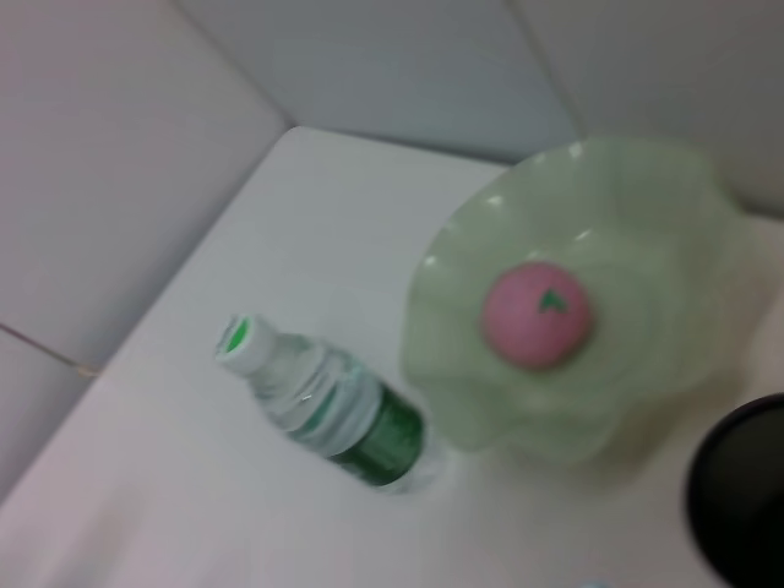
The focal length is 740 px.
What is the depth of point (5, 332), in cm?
75.3
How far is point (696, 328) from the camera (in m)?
0.420
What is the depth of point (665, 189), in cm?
45.5
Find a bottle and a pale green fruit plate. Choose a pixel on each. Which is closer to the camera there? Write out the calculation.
Bottle: at (314, 391), depth ≈ 41.0 cm
Pale green fruit plate: at (638, 217), depth ≈ 48.2 cm
Compare the depths: 41.0 < 48.2
Answer: bottle
